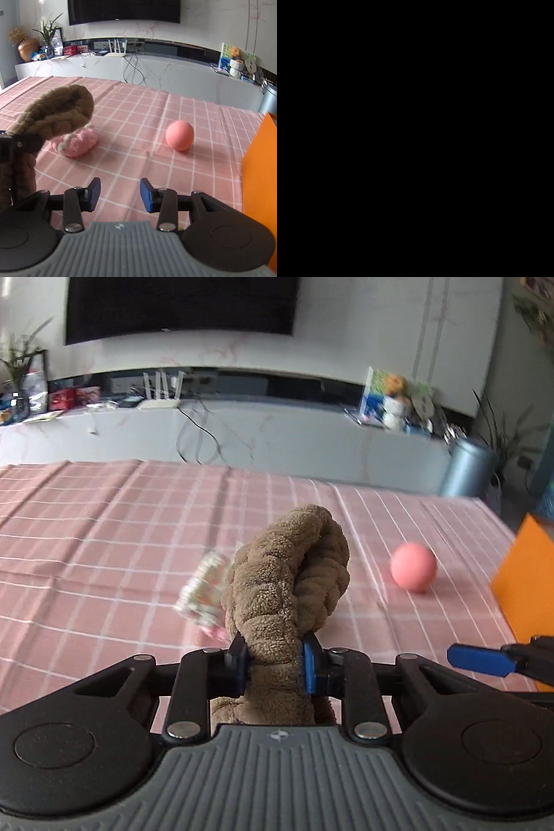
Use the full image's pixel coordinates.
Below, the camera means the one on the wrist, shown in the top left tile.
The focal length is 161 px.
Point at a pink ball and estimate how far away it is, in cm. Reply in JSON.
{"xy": [180, 135], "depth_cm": 24.6}
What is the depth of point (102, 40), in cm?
149.9
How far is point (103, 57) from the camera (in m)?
1.38
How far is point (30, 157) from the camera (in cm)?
14.4
